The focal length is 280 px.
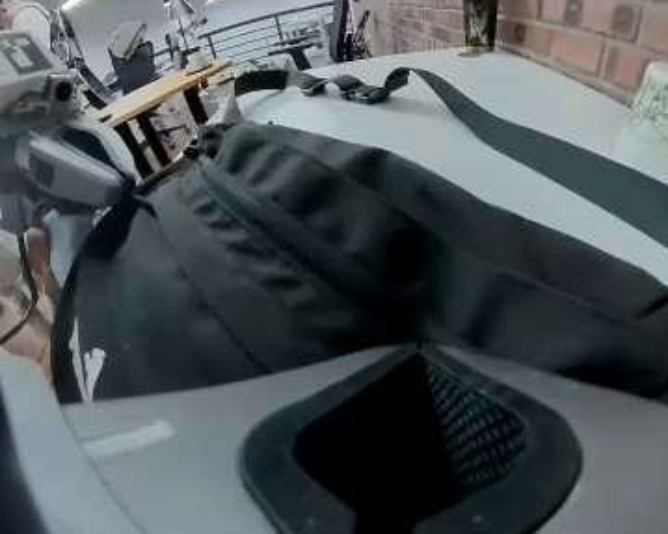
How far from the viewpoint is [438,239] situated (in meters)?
0.110

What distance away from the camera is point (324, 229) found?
0.419 feet

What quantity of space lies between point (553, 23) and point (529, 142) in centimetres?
35.4

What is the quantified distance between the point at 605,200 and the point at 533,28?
464mm

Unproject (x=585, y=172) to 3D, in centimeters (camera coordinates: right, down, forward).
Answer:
(17.3, -6.1, 13.6)

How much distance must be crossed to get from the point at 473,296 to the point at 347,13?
5.944 ft

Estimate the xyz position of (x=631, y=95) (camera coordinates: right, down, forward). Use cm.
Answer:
(36.0, -20.4, 17.6)

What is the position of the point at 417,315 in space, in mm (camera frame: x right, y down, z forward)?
(33, 21, 113)

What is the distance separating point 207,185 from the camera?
0.536ft

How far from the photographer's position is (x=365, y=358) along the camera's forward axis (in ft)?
0.341

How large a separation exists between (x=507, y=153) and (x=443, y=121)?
8.9cm

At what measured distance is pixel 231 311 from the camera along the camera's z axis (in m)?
0.113

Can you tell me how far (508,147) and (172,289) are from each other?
0.248 metres

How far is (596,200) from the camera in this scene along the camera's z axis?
0.429 ft

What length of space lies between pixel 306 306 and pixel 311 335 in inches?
0.46

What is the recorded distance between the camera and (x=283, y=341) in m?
0.103

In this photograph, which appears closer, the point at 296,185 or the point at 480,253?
the point at 480,253

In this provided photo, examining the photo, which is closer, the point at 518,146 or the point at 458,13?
the point at 518,146

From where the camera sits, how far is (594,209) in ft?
0.427

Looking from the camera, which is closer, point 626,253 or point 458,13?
point 626,253

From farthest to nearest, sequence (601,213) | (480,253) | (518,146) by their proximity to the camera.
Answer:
(518,146) → (601,213) → (480,253)

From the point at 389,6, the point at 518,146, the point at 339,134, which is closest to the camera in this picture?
the point at 518,146

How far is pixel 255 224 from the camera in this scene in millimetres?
133
